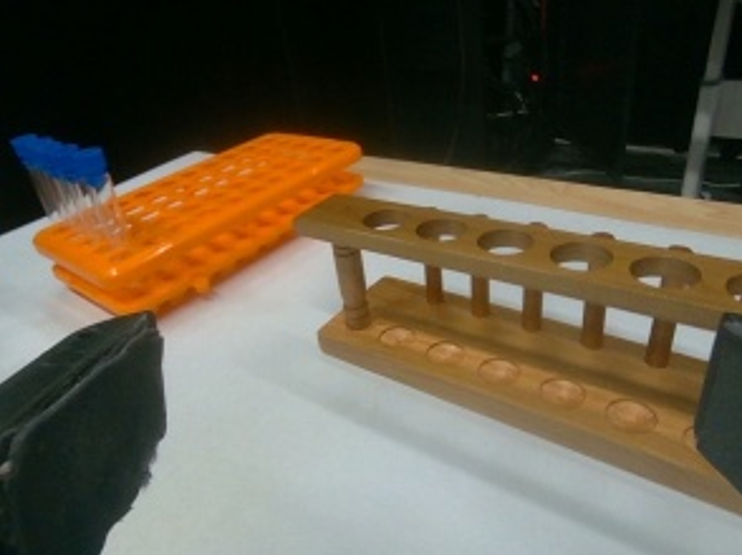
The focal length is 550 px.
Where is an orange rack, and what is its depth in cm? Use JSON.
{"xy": [208, 218], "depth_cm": 38.3}
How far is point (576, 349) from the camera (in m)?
0.267
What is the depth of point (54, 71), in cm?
108.5
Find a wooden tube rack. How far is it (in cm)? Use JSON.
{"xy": [594, 389], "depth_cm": 24.4}
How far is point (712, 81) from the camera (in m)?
1.395
